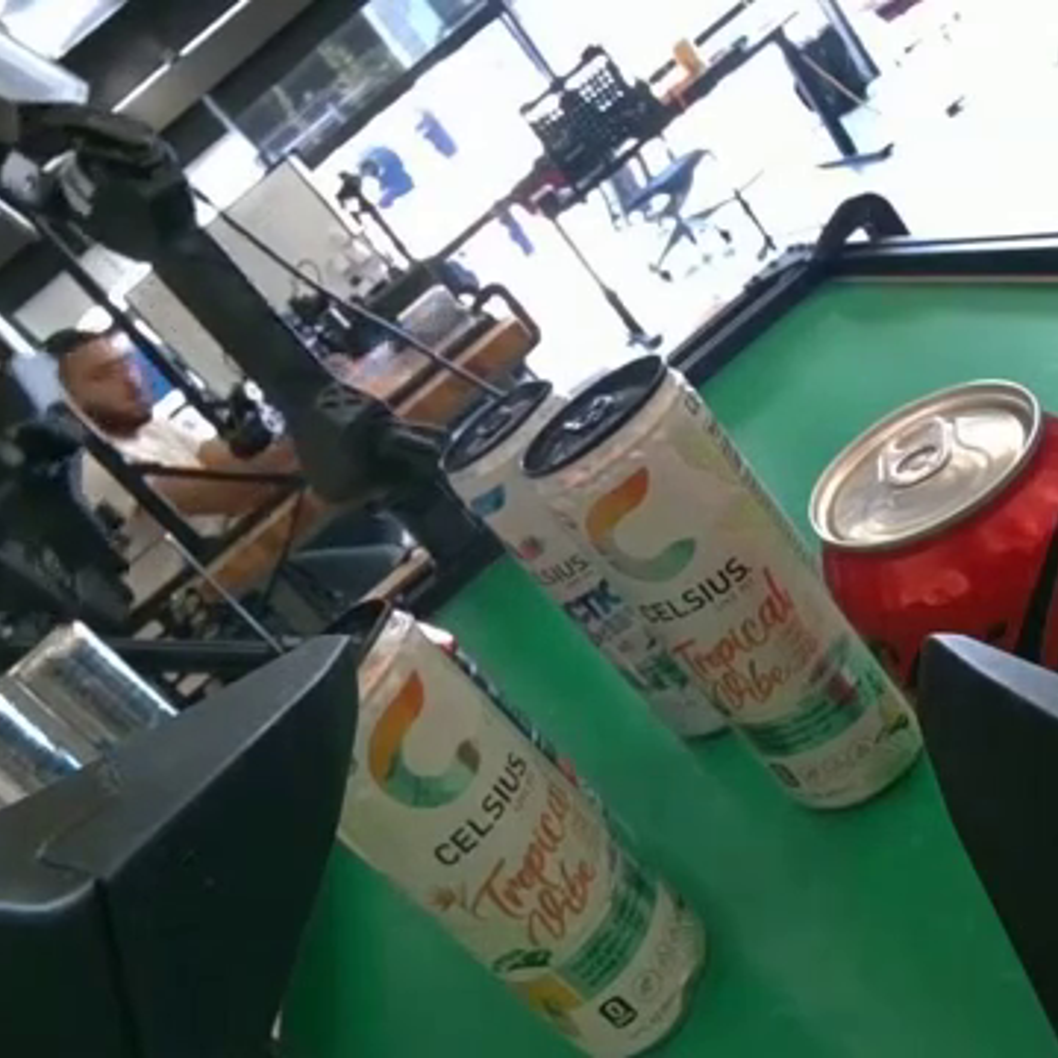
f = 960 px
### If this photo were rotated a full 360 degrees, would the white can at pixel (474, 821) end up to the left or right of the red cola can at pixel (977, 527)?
left

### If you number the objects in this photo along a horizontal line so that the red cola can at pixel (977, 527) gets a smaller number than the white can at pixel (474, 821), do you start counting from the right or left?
right

